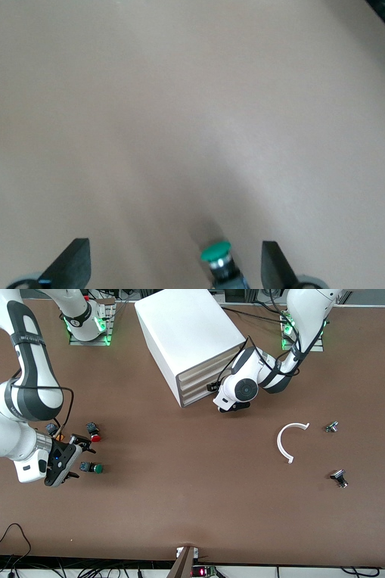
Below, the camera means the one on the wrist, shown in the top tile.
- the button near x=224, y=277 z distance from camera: 33.0 centimetres
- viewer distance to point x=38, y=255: 39.5 centimetres
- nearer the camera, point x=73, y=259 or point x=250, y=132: point x=73, y=259
